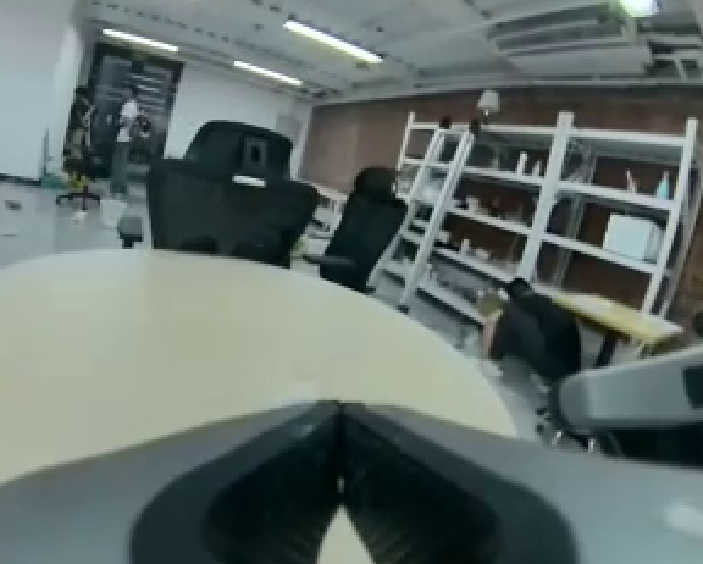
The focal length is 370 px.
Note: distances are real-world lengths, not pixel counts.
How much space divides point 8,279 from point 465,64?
14.766 ft

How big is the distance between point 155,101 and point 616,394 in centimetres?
503.0

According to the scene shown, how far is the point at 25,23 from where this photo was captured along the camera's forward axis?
2.569 meters

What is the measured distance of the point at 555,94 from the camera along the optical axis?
2986mm

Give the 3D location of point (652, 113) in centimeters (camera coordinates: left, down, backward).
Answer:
(-242.4, -124.2, -227.4)

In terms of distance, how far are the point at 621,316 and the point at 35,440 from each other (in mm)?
2240

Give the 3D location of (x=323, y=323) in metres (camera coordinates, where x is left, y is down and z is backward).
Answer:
(0.058, 0.087, -0.764)

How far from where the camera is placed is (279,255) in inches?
44.06

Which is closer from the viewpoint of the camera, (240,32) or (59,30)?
(59,30)

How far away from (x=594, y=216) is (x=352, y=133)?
10.135ft

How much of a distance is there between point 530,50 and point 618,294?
212.2 centimetres

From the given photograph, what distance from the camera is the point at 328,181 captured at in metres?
4.809

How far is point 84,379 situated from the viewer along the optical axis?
1.245ft

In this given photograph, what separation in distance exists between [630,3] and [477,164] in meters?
2.019

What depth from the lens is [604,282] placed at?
2692 mm

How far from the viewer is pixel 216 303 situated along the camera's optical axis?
0.707m

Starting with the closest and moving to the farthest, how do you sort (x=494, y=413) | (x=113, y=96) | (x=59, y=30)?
(x=494, y=413) → (x=59, y=30) → (x=113, y=96)

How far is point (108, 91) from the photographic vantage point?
11.914 feet

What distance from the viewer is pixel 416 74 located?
13.791 ft

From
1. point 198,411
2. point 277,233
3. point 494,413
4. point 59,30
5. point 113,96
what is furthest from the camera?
point 113,96

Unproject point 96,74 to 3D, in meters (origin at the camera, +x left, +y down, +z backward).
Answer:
(3.157, -2.478, -3.475)

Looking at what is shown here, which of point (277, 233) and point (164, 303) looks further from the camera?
point (277, 233)

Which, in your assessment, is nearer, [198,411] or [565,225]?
[198,411]
